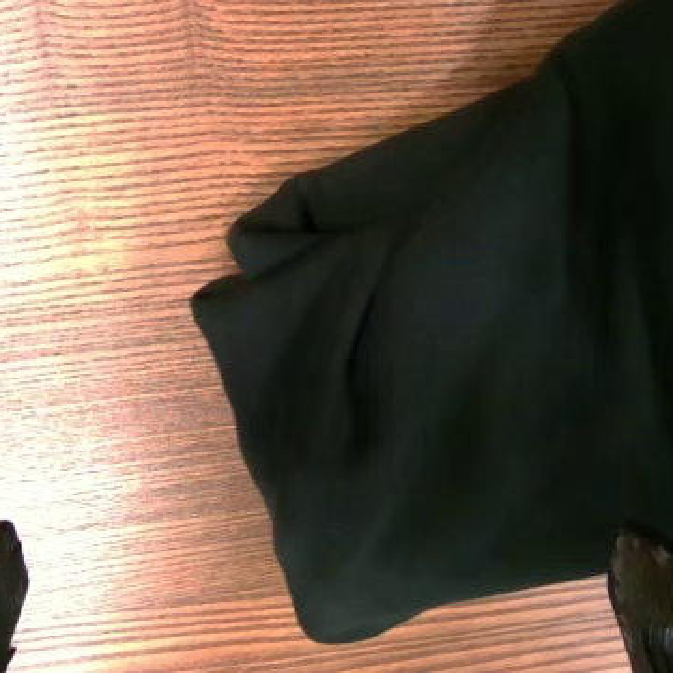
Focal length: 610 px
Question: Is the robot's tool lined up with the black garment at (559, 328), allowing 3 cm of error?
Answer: Nope.

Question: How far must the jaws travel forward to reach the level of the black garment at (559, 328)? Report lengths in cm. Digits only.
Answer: 10.7

